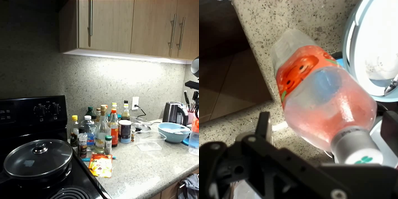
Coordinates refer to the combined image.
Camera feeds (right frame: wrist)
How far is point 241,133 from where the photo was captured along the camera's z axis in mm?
474

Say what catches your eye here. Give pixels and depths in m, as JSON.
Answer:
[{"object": "grey-white cap", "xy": [355, 144], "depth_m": 0.148}]

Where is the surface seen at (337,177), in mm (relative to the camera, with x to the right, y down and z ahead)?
(17, 34, 91)

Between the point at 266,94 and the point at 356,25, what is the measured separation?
0.308 metres

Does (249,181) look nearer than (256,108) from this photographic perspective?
Yes

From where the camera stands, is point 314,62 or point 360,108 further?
point 314,62

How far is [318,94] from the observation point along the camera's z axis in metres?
0.178

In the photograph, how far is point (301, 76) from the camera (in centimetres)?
20.3

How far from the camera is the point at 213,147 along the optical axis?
102 mm

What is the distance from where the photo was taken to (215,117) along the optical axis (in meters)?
0.527

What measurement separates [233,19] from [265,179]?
3.899 ft

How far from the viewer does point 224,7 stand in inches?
43.25

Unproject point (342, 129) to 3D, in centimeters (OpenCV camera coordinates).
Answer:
(3.5, 2.3, 16.4)

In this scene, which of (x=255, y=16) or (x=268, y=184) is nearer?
(x=268, y=184)

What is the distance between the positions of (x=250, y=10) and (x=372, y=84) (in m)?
0.250

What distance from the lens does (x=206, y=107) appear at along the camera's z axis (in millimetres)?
610

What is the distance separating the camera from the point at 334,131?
0.170 m

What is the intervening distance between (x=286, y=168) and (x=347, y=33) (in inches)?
10.75
